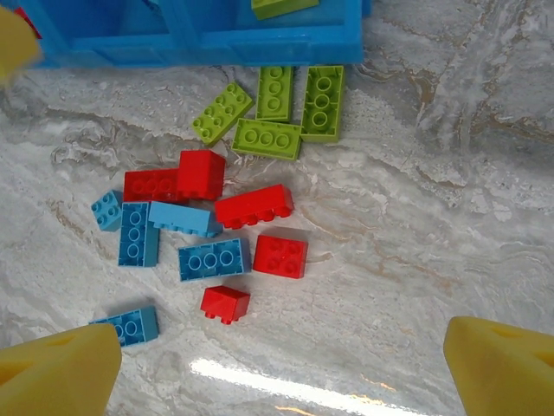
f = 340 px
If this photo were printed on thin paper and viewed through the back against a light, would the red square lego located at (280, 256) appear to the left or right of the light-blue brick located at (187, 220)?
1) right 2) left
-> 2
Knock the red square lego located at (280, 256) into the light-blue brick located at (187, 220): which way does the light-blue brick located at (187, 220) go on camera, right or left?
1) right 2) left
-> 2
